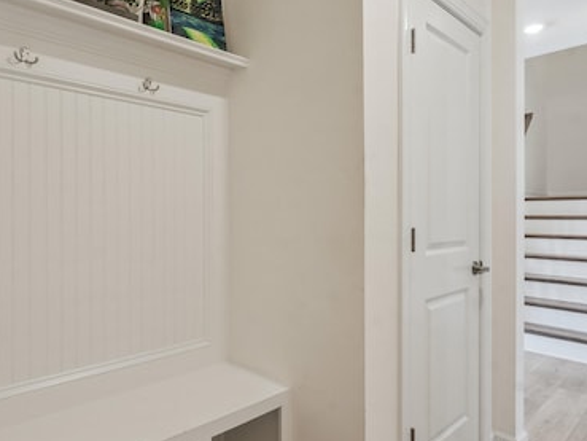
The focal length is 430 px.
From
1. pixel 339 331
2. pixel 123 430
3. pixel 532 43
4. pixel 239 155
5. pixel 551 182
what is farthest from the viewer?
pixel 551 182

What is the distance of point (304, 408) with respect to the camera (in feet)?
5.33

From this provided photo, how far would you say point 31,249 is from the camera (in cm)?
128

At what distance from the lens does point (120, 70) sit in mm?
1462

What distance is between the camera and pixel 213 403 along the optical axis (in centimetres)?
148

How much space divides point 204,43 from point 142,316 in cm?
111

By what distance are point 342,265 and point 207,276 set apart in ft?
2.06

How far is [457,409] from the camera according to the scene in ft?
6.59

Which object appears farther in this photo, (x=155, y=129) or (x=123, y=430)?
(x=155, y=129)

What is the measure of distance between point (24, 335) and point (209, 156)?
96cm

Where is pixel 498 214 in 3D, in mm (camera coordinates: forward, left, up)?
(2291, -996, 38)

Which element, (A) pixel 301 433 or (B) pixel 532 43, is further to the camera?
(B) pixel 532 43

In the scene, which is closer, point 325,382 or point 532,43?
point 325,382

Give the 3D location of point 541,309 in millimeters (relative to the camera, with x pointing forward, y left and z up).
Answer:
(4052, -2090, -755)

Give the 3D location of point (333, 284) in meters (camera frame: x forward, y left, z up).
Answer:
(1.53, -0.13, -0.22)

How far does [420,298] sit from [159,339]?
1019 millimetres

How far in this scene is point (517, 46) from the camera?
225 centimetres

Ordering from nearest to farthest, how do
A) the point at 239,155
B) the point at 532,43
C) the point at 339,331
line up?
the point at 339,331 < the point at 239,155 < the point at 532,43

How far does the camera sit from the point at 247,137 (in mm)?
1790

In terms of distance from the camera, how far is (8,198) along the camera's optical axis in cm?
122

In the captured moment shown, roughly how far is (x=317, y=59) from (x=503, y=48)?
1.20 m

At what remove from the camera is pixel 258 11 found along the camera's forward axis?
5.69 ft

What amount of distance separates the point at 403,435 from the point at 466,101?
57.0 inches
